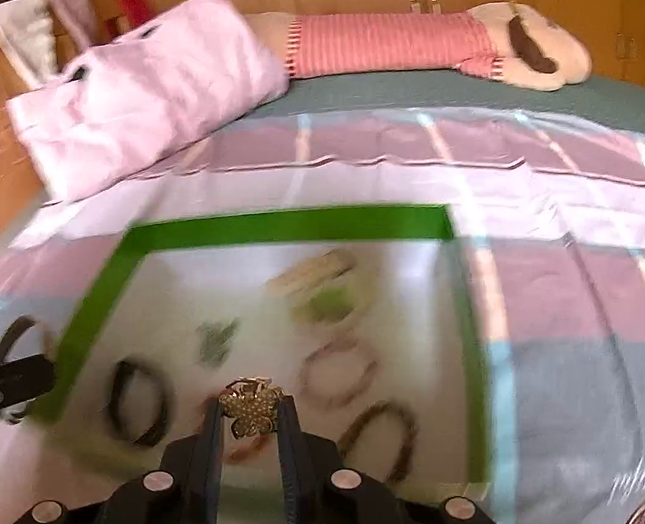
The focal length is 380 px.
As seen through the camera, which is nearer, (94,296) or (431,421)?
(431,421)

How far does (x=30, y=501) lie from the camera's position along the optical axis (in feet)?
0.594

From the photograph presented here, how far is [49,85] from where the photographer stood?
551 millimetres

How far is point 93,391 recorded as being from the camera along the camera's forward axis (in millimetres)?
246

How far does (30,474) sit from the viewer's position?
0.199m

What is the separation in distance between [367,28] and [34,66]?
2.526 ft

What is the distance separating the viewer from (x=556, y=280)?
0.294m

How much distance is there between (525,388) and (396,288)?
0.133 meters

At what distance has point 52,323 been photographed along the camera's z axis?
33.5 cm

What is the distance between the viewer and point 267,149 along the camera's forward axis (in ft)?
1.839

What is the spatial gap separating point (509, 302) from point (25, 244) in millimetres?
682

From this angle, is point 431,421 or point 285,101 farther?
point 285,101

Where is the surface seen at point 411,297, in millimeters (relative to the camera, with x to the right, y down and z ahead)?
(73, 27, 301)

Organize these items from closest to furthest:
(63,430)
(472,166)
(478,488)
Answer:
(478,488) → (63,430) → (472,166)

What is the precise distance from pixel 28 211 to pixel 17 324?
0.576 meters

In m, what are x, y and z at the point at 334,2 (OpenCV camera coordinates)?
(0.078, -0.790, 0.945)

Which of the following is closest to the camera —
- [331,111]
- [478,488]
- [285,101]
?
[478,488]

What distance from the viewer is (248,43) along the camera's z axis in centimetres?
67.3

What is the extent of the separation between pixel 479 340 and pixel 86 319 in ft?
0.894

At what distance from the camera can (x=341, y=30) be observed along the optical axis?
2.695 ft

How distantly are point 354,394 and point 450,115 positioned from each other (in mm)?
515

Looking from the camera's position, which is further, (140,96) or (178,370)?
(140,96)

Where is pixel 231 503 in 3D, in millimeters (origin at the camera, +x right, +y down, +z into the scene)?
(-51, 147, 191)
